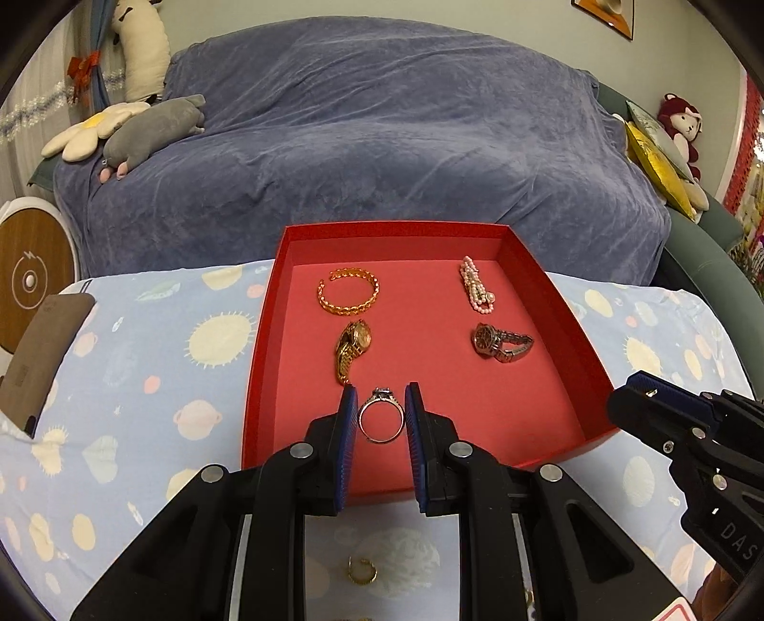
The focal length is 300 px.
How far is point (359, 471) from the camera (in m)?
0.172
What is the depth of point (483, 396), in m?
0.214
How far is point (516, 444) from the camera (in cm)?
18.6
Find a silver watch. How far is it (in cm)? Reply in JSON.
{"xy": [499, 342], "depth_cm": 23.2}
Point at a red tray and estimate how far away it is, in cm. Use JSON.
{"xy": [559, 306], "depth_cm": 22.3}
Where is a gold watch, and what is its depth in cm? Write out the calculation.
Location: (352, 345)
Edge pixels: (335, 374), (366, 322)
Apparent span = √((366 − 335)² + (374 − 322)²) = 61 px
True span ≈ 4.9 cm
Distance from the camera = focal length × true span / apparent span = 300 × 4.9 / 61 = 24.1 cm
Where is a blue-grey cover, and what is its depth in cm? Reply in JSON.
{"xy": [382, 134], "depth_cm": 67.9}
